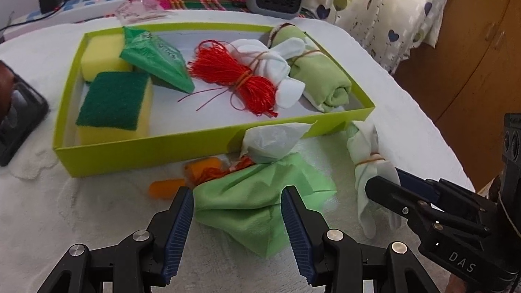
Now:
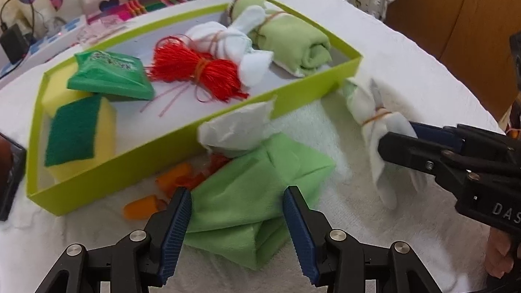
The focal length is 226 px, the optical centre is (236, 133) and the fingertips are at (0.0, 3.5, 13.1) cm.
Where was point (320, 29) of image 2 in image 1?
[346, 74]
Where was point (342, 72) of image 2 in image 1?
[352, 115]
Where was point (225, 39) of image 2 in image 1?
[269, 60]
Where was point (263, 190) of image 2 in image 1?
[276, 194]
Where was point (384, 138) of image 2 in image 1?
[372, 180]
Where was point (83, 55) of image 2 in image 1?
[133, 31]
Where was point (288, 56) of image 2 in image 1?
[317, 91]
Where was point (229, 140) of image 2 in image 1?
[271, 146]
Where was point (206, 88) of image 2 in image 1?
[242, 97]
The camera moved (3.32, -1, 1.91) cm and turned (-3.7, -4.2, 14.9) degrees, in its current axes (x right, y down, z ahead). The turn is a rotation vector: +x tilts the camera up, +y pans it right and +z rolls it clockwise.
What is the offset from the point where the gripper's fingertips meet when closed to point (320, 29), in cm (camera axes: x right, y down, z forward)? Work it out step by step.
In image 1: (346, 74)
Lens distortion: significant, but it mostly cancels in the depth
Corrected for the turn = (346, 74) rotated by (3.7, 4.2, -14.9) degrees = (348, 25)
Disparity in x = 348 - 320 = 28 px
Pixels from centre = 348 - 236 = 112 px
Depth = (focal length · move right - pixels from centre · move ahead) / disparity = (226 · 3.32 - 112 · 1.91) / 28 = (750.32 - 213.92) / 28 = 536.4 / 28 = 19.2 cm
Right of the camera ≈ 8.2 cm
Down from the camera ≈ -10.2 cm
Offset = (right, down, depth) - fingertips = (8.2, -10.2, 19.2) - (0.0, 3.5, 13.1) = (8.2, -13.7, 6.1) cm
Between the fingers? no
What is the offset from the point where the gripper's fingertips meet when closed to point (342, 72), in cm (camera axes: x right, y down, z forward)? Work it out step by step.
In image 1: (352, 115)
Lens distortion: too large to triangulate
Depth ≈ 16.7 cm
Right of the camera ≈ 8.7 cm
Down from the camera ≈ -5.0 cm
Offset = (right, down, depth) - fingertips = (8.7, -5.0, 16.7) - (0.0, 3.5, 13.1) = (8.7, -8.5, 3.6) cm
Between the fingers? no
